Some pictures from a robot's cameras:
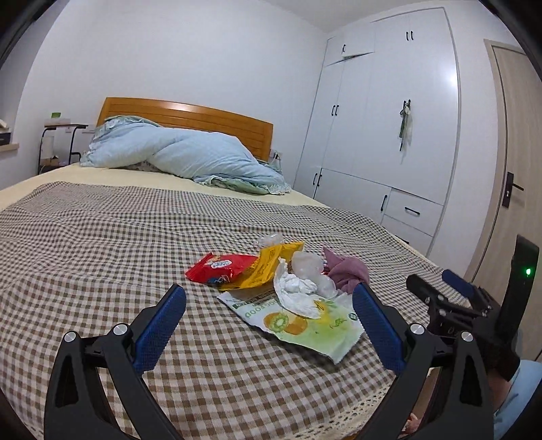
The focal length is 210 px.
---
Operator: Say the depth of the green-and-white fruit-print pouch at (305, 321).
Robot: Approximately 0.22 m.
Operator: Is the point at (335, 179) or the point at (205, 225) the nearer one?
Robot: The point at (205, 225).
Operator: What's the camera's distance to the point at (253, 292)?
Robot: Approximately 0.28 m.
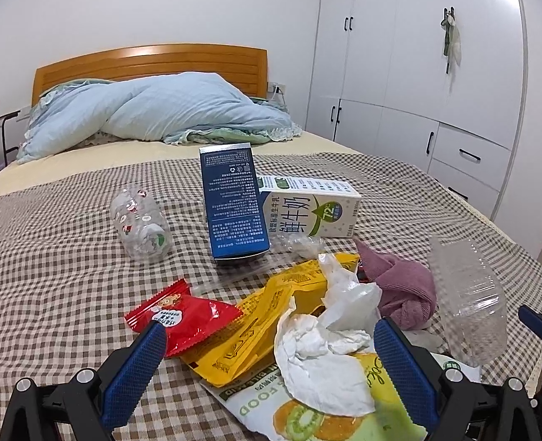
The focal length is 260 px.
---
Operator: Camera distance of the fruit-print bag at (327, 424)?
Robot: Approximately 0.10 m.
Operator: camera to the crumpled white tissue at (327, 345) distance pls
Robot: Approximately 0.16 m.
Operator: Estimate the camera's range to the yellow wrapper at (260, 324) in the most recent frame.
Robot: Approximately 0.17 m.
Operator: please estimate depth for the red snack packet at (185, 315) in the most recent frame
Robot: Approximately 0.19 m.
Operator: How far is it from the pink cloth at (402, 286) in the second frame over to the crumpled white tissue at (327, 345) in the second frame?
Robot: Approximately 0.10 m.
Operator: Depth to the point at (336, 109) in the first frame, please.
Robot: Approximately 1.79 m.
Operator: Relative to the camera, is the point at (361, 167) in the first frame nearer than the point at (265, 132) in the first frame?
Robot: Yes.
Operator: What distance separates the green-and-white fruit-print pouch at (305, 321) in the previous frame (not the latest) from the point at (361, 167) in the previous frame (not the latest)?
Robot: Approximately 1.61 m.
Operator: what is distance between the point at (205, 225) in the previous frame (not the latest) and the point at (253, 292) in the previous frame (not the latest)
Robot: Approximately 0.28 m.
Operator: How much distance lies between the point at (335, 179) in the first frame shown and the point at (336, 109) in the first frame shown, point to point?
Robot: Approximately 0.77 m.
